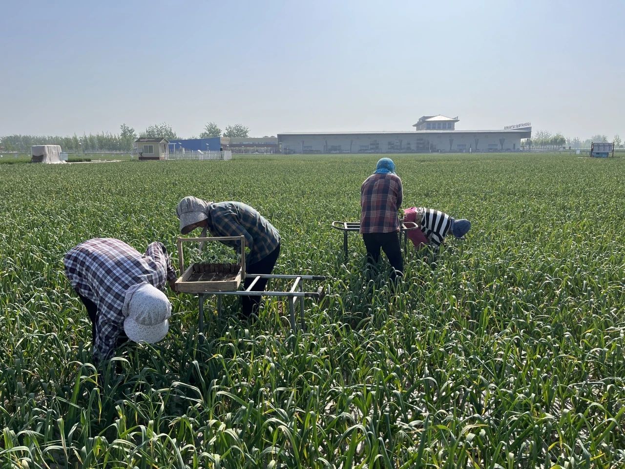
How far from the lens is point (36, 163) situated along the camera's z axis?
4203cm

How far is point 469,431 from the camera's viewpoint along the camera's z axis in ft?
9.11

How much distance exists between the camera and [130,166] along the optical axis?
1398 inches

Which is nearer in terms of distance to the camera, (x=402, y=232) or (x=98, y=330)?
(x=98, y=330)

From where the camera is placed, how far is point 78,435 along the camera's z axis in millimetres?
2883

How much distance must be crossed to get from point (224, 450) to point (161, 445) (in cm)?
33

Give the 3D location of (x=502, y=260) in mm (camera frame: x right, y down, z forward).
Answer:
(2536, 348, 6090)

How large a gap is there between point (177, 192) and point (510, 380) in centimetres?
1493

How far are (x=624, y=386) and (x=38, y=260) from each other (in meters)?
6.70

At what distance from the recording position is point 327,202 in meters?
13.4

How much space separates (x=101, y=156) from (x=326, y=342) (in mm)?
82083

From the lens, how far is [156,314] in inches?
110

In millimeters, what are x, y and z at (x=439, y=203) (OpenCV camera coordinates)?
(3623, -873, 13062)

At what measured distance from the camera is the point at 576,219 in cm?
1011

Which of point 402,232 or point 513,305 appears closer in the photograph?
point 513,305

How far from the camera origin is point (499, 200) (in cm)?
1383

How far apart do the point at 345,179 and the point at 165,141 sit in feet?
146

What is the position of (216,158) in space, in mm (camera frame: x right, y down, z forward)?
(-12721, -10131, 60562)

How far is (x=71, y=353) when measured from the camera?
3.77 metres

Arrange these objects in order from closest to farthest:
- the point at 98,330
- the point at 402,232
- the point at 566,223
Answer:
the point at 98,330
the point at 402,232
the point at 566,223

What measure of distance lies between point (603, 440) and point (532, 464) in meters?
0.56

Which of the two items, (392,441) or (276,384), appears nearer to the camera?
(392,441)

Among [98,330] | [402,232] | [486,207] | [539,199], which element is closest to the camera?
[98,330]
